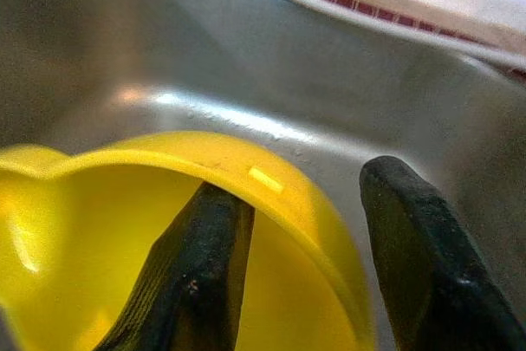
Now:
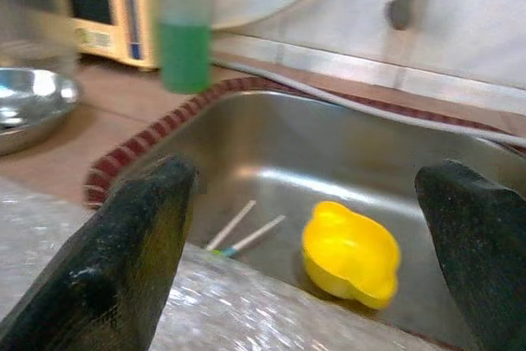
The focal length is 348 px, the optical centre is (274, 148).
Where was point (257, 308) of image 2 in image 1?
out of view
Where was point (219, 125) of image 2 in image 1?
[74, 15]
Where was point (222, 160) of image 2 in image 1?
[89, 77]
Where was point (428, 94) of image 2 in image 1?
out of view
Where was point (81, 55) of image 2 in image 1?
out of view
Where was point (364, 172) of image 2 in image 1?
[307, 100]
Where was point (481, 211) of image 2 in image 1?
on the gripper
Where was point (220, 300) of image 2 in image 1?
out of view
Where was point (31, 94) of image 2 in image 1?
out of view
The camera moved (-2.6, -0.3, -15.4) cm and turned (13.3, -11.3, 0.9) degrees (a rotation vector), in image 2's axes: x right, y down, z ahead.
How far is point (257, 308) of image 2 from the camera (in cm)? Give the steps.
Match in image 1: out of view, so can't triangulate
Estimated depth ≈ 16.9 cm
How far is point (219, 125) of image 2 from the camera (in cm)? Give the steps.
Match in image 1: (74, 15)
Lens distortion: small
With the camera's turn undone = (74, 15) rotated by (-13.3, 11.3, -0.9) degrees = (164, 111)
Disparity in x = 164 − 219 = -55 px
Pixels from centre = 164 − 274 = -110 px
Depth = (focal length × move right − pixels from centre × move ahead) ÷ disparity = (348 × (-2.6) − (-110) × (-15.4)) ÷ (-55) = (-904.8 − 1694) ÷ (-55) = -2598.8 ÷ (-55) = 47.3 cm
